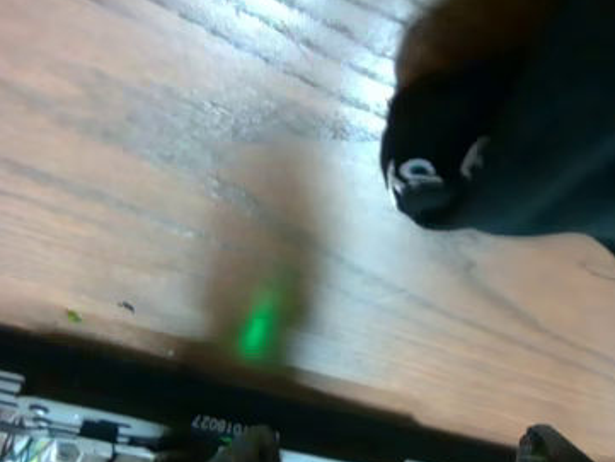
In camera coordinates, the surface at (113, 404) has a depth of 281 millimeters.
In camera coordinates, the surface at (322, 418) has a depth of 307 millimeters.
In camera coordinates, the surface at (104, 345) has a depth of 288 millimeters.
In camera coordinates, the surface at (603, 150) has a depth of 116 millimeters.
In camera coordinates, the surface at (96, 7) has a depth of 134 millimeters.
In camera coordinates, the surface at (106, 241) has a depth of 211 millimeters.
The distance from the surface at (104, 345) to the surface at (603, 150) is 249 millimeters.
